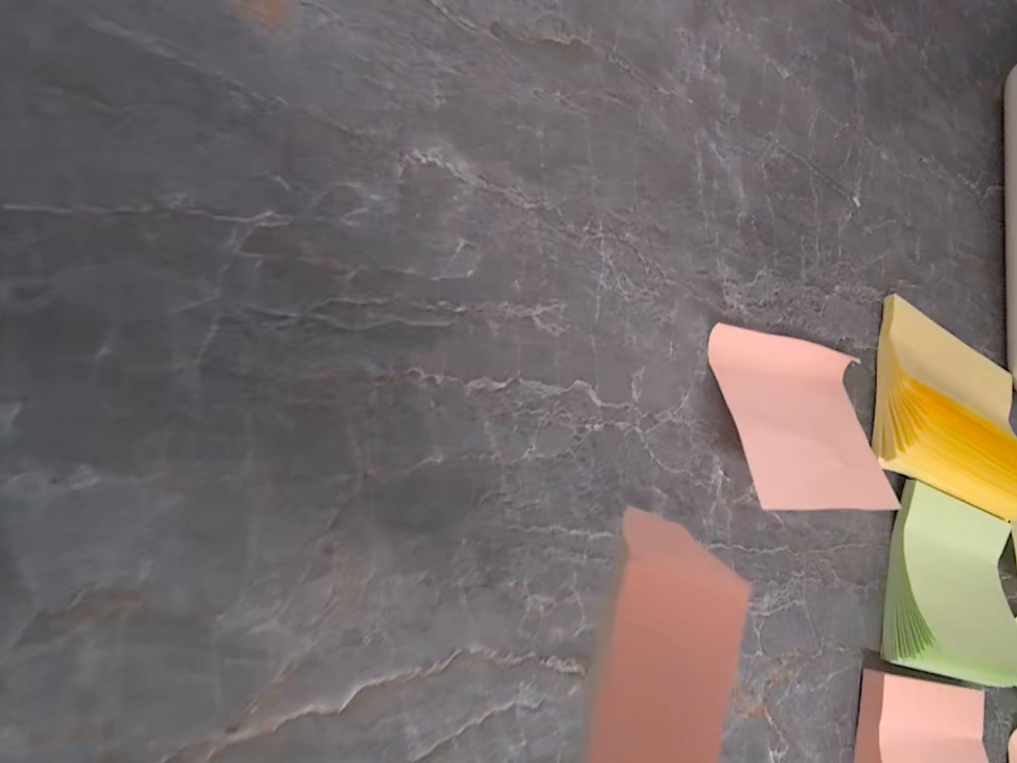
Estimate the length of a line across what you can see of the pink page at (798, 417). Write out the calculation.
Real size: about 6.6 cm
Opposite edges: (771, 334), (828, 508)
Size in the image = sqrt((828 - 771)^2 + (508 - 334)^2) = 183 px
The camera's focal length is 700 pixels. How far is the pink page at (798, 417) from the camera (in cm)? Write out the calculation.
Distance = focal length * real size / size in the image = 700 * 6.6 / 183 = 25.2 cm
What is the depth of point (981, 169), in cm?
37.5
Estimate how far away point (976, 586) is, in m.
0.326
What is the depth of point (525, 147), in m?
0.221
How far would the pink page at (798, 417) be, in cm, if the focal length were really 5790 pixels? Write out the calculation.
Distance = focal length * real size / size in the image = 5790 * 6.6 / 183 = 208.8 cm
